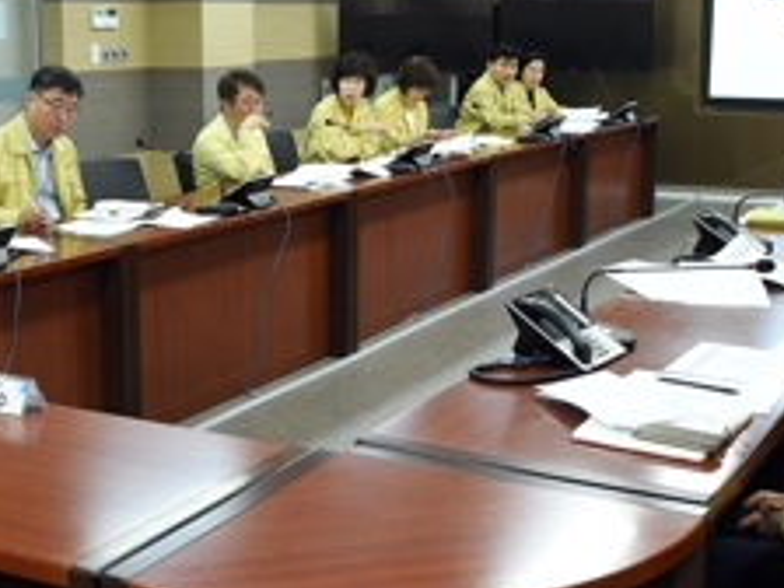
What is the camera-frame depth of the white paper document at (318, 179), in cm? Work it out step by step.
Edges: (274, 177), (351, 177)
Physical size parallel to the image plane ≈ 33.3 cm
Size in the image = 351 - 274 = 77 px
Focal length ≈ 1320 px
Depth = focal length · physical size / size in the image = 1320 · 33.3 / 77 = 570.9 cm
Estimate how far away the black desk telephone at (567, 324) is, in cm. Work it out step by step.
Edges: (516, 296), (612, 361)
Physical size parallel to the image plane ≈ 23.6 cm
Size in the image = √((612 - 516)² + (361 - 296)²) = 116 px
Depth = focal length · physical size / size in the image = 1320 · 23.6 / 116 = 268.6 cm
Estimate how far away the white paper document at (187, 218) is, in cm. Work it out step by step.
Edges: (151, 219), (218, 219)
Physical size parallel to the image plane ≈ 23.6 cm
Size in the image = 218 - 151 = 67 px
Depth = focal length · physical size / size in the image = 1320 · 23.6 / 67 = 465.0 cm
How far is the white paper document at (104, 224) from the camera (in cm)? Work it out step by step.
Edges: (62, 223), (139, 227)
Physical size parallel to the image plane ≈ 26.7 cm
Size in the image = √((139 - 62)² + (227 - 223)²) = 77 px
Depth = focal length · physical size / size in the image = 1320 · 26.7 / 77 = 457.7 cm
